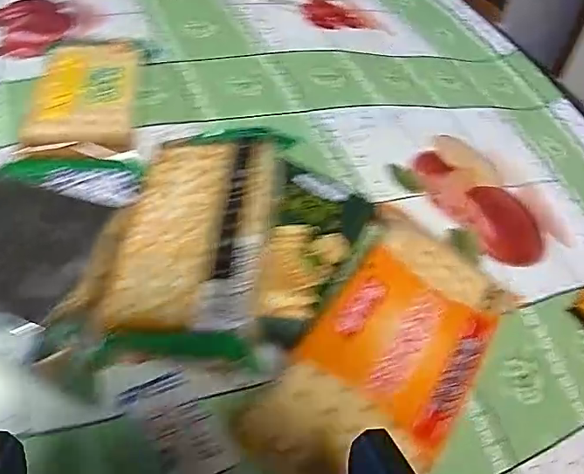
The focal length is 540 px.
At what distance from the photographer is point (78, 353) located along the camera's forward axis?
15.0 centimetres

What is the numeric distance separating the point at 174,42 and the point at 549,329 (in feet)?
0.833

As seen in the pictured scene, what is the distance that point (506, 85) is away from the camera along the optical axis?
0.369 meters

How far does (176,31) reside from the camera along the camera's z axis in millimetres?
313

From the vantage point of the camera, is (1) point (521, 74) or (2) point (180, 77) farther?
(1) point (521, 74)

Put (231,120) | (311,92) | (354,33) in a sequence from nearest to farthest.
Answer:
(231,120), (311,92), (354,33)

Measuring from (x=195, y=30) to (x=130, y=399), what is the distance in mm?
249

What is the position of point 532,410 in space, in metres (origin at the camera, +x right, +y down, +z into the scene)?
(0.096, 0.063, 0.187)

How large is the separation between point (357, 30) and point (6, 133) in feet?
0.820

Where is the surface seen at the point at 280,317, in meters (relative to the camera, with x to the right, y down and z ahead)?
(-0.004, 0.027, 0.179)

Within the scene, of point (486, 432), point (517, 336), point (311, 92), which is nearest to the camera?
point (486, 432)

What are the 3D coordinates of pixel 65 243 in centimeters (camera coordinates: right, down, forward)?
(-7.1, 0.1, 15.8)

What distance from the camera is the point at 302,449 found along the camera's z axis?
14.1cm

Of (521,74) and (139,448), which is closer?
(139,448)

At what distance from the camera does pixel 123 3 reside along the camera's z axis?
1.082ft

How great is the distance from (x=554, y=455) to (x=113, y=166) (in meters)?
0.203

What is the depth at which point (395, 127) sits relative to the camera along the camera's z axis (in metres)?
0.287

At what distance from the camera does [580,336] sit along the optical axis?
219mm

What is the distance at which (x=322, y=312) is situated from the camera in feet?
0.557

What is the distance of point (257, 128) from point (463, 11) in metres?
0.276

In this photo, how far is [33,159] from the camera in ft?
0.637

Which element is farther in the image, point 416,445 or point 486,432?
point 486,432

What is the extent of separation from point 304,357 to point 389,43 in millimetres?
279
